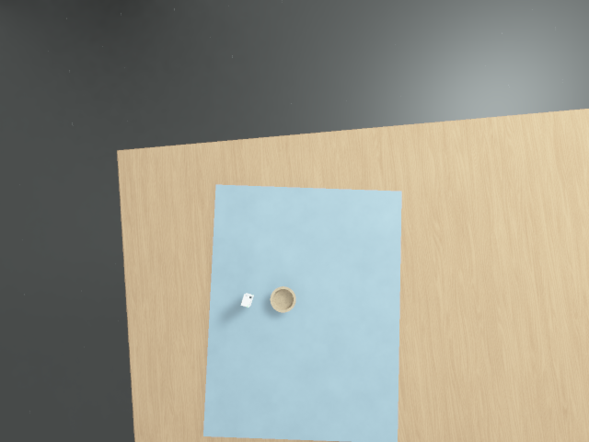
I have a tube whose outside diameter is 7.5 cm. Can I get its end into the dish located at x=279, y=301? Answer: No.
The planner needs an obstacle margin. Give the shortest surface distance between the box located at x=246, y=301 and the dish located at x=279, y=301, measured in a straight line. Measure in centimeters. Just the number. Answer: 3.4
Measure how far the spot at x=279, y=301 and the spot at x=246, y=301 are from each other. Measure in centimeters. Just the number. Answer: 7.9
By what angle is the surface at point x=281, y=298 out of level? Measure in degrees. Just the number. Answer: 1
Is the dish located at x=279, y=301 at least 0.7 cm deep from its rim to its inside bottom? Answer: Yes.
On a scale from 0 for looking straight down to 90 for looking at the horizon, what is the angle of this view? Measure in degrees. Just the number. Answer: 5
